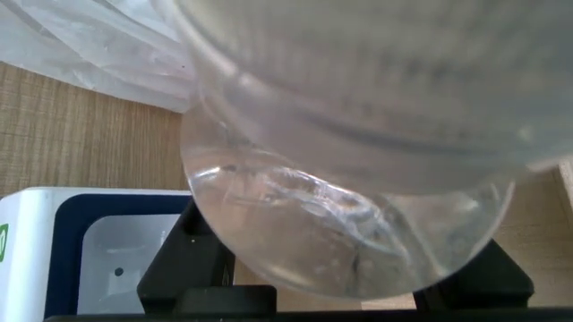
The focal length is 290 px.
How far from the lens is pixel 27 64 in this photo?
0.560 ft

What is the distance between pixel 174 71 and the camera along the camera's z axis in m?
0.20

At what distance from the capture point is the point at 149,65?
19.1cm

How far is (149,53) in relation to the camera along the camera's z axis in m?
0.18

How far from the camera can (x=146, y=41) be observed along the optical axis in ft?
0.57

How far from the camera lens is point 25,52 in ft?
0.55

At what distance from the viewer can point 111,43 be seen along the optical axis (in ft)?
0.57
